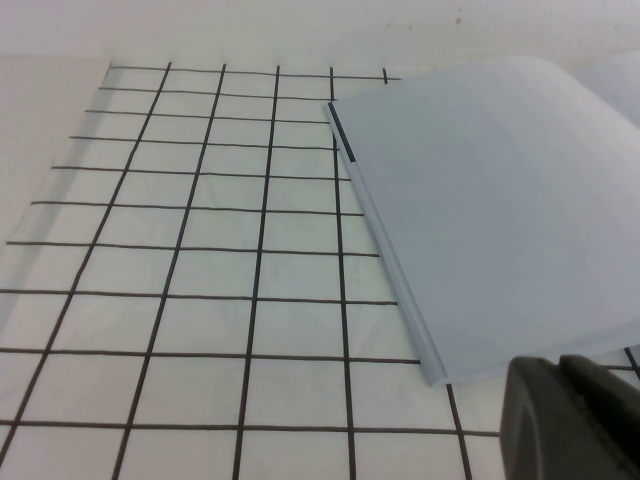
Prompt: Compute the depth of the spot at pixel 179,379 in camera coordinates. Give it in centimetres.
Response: 31.5

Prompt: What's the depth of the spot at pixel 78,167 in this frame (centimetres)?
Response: 45.8

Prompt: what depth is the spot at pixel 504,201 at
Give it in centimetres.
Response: 41.7

